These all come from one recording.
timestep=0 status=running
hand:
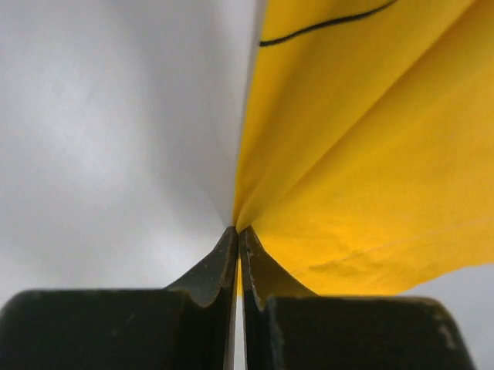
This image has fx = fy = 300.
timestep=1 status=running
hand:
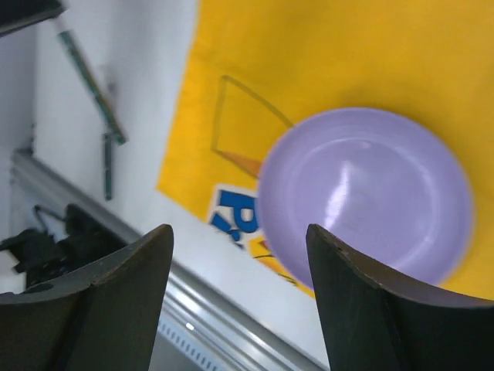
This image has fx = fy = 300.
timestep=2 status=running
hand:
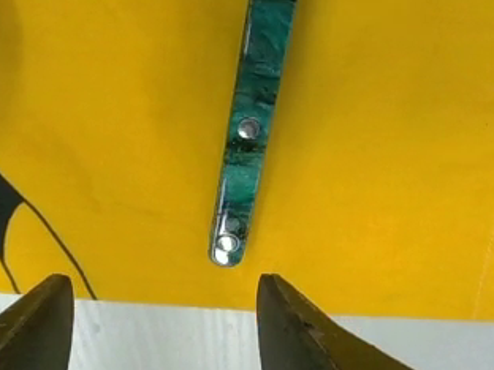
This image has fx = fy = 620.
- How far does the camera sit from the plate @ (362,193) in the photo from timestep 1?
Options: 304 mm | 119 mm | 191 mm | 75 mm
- 304 mm
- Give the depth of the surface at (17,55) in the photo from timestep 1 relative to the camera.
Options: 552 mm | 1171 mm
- 552 mm
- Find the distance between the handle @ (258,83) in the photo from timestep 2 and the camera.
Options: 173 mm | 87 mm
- 173 mm
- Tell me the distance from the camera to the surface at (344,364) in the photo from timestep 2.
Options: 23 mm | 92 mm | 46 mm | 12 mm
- 92 mm
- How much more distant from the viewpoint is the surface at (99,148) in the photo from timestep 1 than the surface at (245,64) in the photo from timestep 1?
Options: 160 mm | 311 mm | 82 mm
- 160 mm
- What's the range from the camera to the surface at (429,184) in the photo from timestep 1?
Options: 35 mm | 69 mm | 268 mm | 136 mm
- 268 mm
